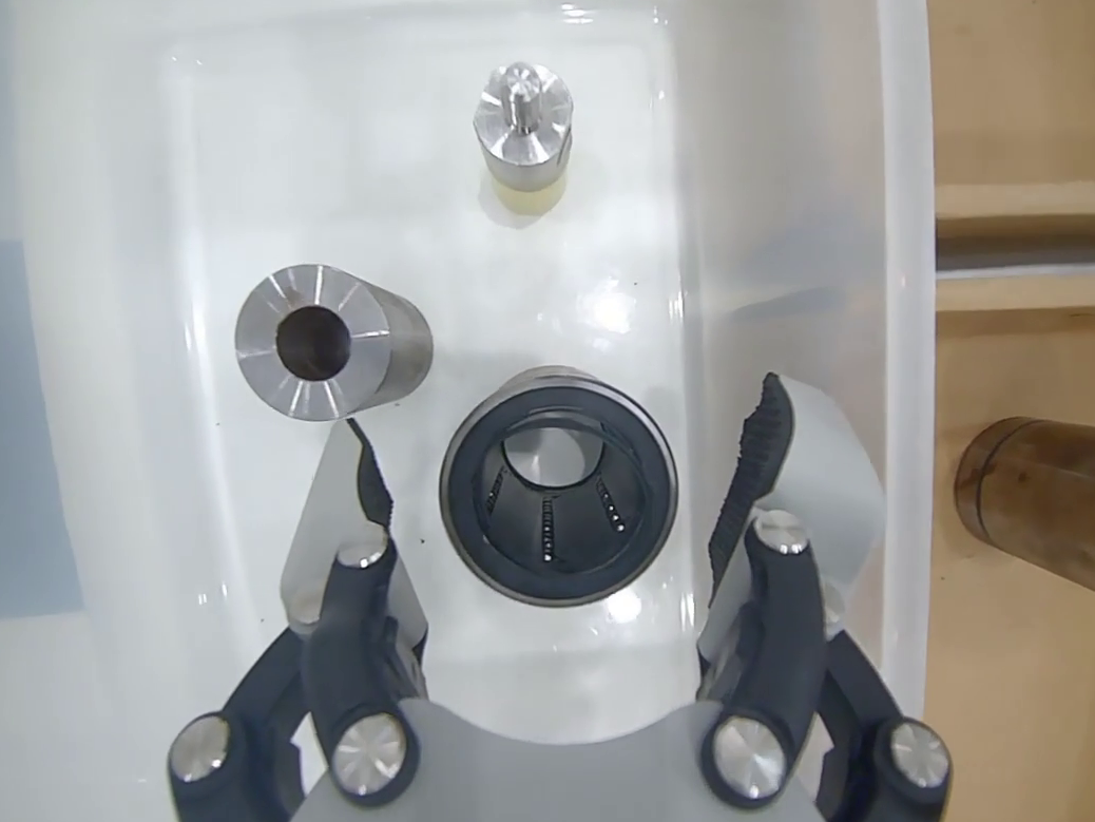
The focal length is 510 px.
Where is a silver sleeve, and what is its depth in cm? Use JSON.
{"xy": [331, 360], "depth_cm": 12.7}
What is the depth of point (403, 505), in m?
0.177
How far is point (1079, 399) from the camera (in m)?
0.188
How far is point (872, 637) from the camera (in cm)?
9.0
